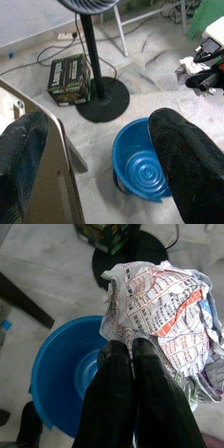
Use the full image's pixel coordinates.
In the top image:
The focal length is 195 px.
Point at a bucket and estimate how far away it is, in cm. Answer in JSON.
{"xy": [141, 161], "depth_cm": 83.6}
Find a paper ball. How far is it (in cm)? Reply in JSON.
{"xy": [187, 70], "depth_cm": 32.8}
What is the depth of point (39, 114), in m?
0.089
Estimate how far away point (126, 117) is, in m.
0.951
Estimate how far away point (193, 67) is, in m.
0.323
